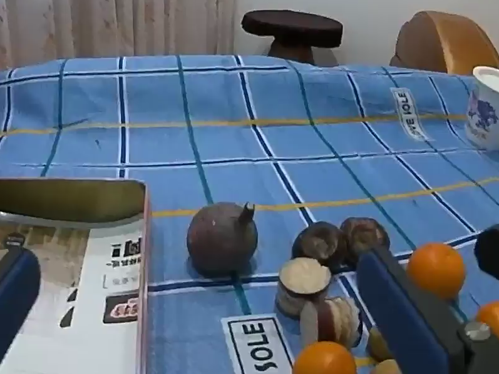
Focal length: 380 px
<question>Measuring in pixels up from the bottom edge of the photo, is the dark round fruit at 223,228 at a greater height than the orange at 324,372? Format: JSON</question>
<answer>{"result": "yes"}</answer>
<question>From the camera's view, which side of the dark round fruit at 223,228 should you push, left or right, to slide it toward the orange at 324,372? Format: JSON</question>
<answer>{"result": "left"}</answer>
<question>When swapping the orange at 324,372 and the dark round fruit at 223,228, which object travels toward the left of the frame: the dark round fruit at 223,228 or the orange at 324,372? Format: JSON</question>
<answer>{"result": "the orange"}</answer>
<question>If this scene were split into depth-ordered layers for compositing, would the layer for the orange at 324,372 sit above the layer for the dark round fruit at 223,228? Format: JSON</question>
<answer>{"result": "yes"}</answer>
